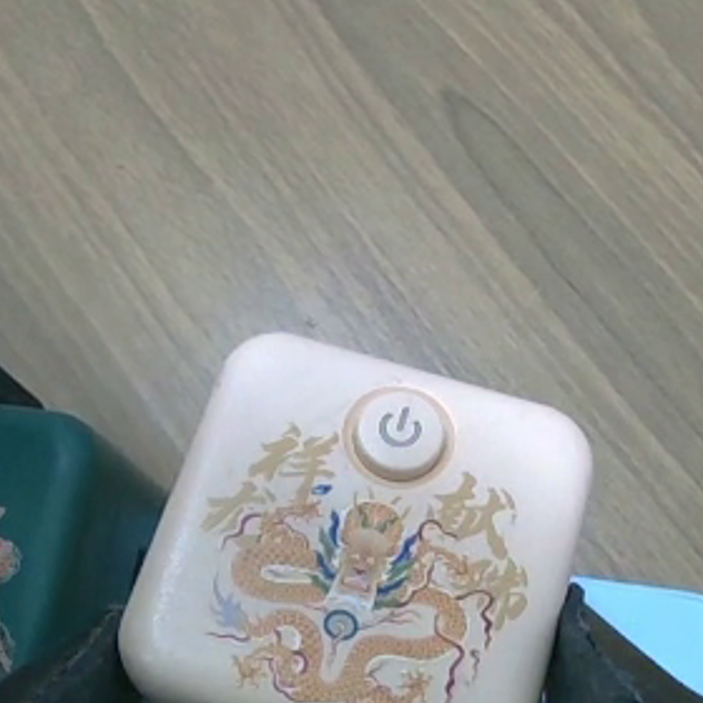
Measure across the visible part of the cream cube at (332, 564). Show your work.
Physical size ≈ 5.5 cm
Opposite edges: (163, 515), (553, 629)
Size in pixels = sqrt((553 - 163)^2 + (629 - 515)^2) = 406 px
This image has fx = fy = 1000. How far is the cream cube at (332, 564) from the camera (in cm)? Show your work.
Distance = focal length * physical size / size in pixels = 1000 * 5.5 / 406 = 13.5 cm
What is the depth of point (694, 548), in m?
0.232
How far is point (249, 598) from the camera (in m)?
0.130
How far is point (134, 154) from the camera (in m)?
0.280
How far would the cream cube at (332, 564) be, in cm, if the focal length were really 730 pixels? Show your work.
Distance = focal length * physical size / size in pixels = 730 * 5.5 / 406 = 9.9 cm
